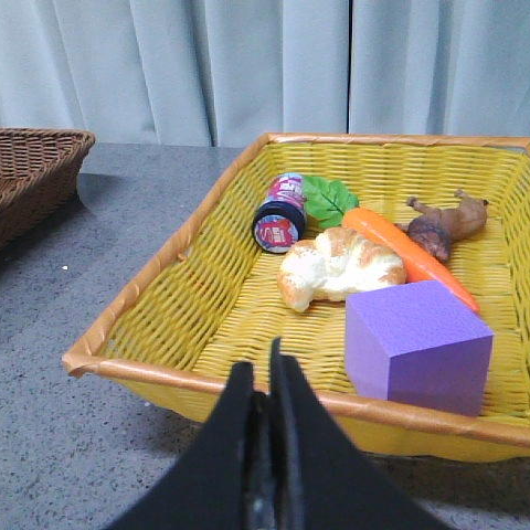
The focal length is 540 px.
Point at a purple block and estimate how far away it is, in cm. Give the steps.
Pixel: (417, 347)
Edges: (346, 328), (490, 355)
Size in pixels = √((490 - 346)² + (355 - 328)²) = 147 px
Physical size ≈ 8.1 cm
Depth = focal length · physical size / size in pixels = 540 · 8.1 / 147 = 29.8 cm
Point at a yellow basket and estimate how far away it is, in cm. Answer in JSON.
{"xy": [204, 309], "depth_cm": 40.8}
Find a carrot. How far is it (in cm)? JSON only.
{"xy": [422, 265], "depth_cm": 42.0}
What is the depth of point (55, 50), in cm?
78.1
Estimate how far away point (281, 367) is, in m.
0.11
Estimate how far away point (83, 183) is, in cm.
70.3
